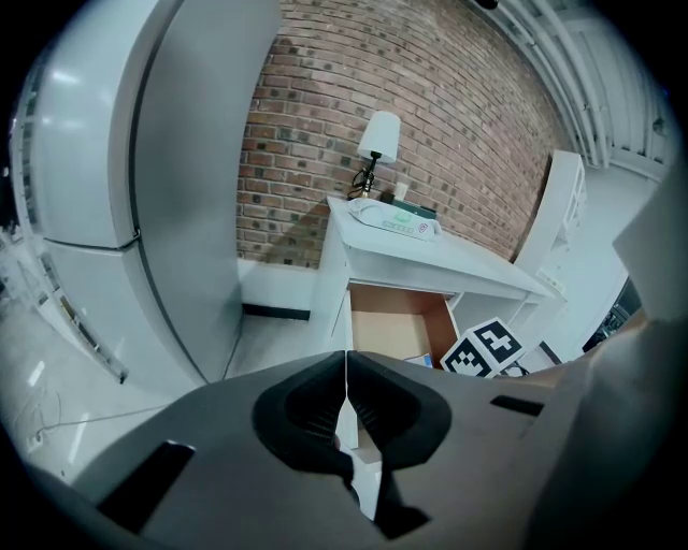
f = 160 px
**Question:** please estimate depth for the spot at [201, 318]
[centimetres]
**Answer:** 43 cm

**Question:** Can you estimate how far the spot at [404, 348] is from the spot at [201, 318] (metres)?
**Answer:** 0.66 m

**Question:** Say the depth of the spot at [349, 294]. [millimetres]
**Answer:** 334 mm

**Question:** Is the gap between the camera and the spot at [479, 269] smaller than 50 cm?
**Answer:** yes

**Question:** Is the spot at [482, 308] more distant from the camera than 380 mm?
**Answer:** yes

